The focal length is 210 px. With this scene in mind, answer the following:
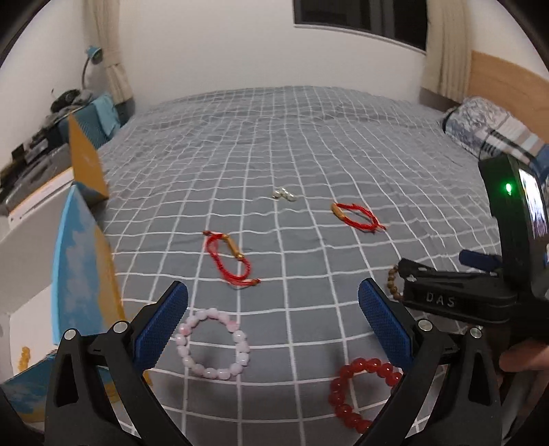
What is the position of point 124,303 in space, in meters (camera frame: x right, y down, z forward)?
(-0.173, 0.090, 0.188)

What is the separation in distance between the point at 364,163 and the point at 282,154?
0.631 feet

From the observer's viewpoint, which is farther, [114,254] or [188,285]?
[114,254]

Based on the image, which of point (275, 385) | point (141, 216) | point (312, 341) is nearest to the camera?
point (275, 385)

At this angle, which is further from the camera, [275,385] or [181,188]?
[181,188]

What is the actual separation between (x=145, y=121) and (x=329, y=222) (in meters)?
0.99

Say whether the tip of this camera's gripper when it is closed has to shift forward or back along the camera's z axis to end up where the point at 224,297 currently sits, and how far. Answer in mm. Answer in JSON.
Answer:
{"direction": "forward", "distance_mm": 76}

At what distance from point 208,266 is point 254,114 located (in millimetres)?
700

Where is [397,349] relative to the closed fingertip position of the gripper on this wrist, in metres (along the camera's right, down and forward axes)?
(0.049, 0.014, -0.069)

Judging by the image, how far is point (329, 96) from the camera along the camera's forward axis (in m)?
0.81

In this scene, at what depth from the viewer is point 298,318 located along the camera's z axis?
187 mm

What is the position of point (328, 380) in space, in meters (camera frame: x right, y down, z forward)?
(0.047, 0.132, 0.140)

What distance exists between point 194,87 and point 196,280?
1113 millimetres

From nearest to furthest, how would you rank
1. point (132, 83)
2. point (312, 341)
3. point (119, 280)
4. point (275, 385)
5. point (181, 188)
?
point (275, 385) < point (312, 341) < point (119, 280) < point (181, 188) < point (132, 83)

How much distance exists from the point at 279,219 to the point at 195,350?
7.62 inches

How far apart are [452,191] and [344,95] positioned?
0.72 metres

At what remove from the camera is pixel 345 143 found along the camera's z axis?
0.54 m

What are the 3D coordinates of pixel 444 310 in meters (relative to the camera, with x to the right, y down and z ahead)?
(0.137, 0.068, 0.117)

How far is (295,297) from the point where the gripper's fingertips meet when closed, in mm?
85

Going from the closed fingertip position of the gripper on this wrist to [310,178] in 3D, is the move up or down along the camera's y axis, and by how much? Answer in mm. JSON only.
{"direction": "up", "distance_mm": 120}

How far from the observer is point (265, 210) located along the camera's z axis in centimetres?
30.5

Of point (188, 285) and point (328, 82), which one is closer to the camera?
point (188, 285)

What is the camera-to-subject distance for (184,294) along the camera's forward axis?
0.338ft

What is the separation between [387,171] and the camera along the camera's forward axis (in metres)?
0.41

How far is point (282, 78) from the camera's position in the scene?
895 millimetres

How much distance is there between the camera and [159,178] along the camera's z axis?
1.342ft

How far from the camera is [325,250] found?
24.3cm
